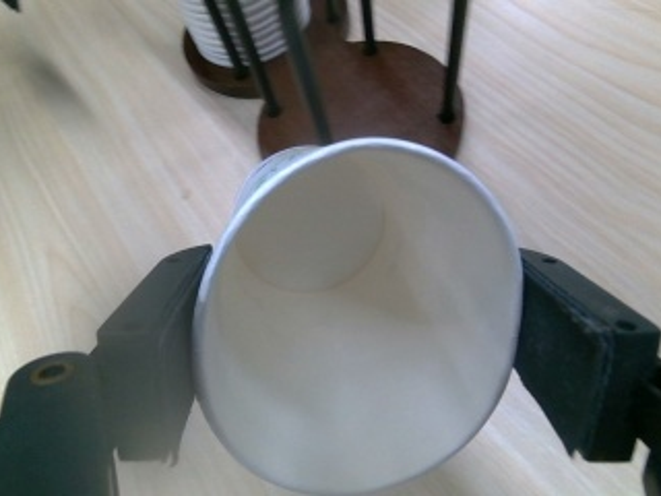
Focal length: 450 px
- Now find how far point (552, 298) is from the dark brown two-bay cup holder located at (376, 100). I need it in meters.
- about 0.177 meters
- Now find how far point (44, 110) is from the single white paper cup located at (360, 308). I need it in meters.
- about 0.277 meters
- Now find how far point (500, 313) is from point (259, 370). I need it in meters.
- about 0.053 meters
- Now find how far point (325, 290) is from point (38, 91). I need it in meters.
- about 0.278 meters
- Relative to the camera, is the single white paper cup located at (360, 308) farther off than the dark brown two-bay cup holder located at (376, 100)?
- no
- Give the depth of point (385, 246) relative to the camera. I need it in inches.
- about 5.9 inches
